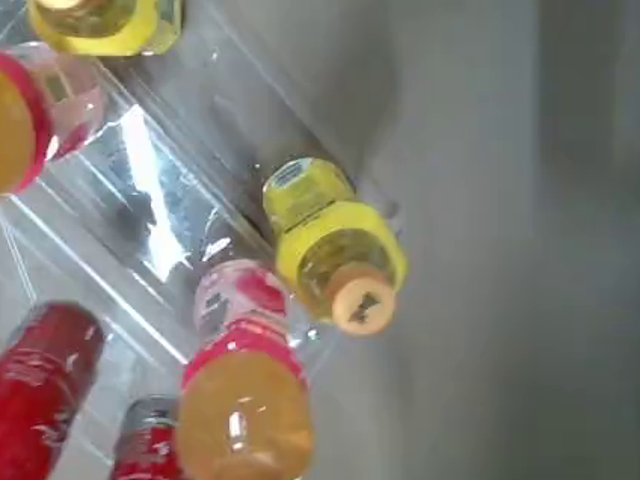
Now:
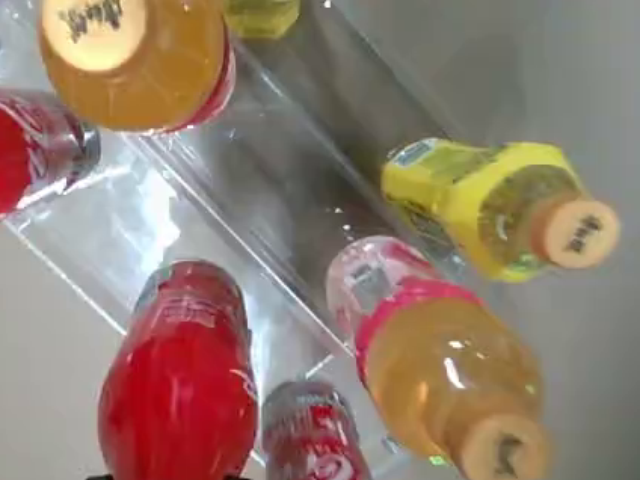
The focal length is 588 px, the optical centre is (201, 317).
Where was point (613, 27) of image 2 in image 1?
[485, 57]
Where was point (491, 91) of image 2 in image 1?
[370, 111]
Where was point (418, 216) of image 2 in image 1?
hidden
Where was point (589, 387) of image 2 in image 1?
[455, 383]
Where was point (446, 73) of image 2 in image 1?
[327, 91]
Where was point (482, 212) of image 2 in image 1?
[301, 266]
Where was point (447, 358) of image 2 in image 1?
[235, 414]
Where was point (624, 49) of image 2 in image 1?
[494, 78]
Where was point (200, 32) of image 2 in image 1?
out of view
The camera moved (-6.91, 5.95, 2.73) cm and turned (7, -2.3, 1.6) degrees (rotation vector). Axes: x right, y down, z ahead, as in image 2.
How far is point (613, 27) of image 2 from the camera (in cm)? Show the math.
In image 1: (485, 57)
Lens distortion: small
Corrected for the turn = (485, 57) rotated by (-7, 2.3, -1.6) degrees = (495, 127)
Disparity in x = 495 − 613 = -118 px
Pixels from centre = 495 − 201 = 294 px
Depth = (focal length × move right − pixels from centre × move ahead) ÷ disparity = (588 × (-6.91) − 294 × 2.73) ÷ (-118) = (-4063.08 − 802.62) ÷ (-118) = -4865.7 ÷ (-118) = 41.2 cm
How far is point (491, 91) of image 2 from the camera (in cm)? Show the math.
In image 1: (370, 111)
Lens distortion: small
Corrected for the turn = (370, 111) rotated by (-7, 2.3, -1.6) degrees = (385, 182)
Disparity in x = 385 − 491 = -106 px
Pixels from centre = 385 − 201 = 184 px
Depth = (focal length × move right − pixels from centre × move ahead) ÷ disparity = (588 × (-6.91) − 184 × 2.73) ÷ (-106) = (-4063.08 − 502.32) ÷ (-106) = -4565.4 ÷ (-106) = 43.1 cm
